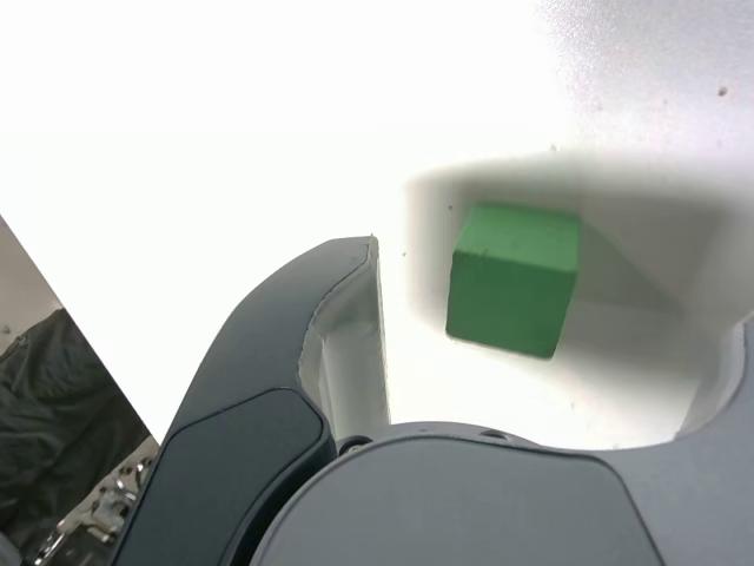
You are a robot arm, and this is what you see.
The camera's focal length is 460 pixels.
width of the green cube in scene	3.9 cm
estimated depth of the green cube	15.2 cm
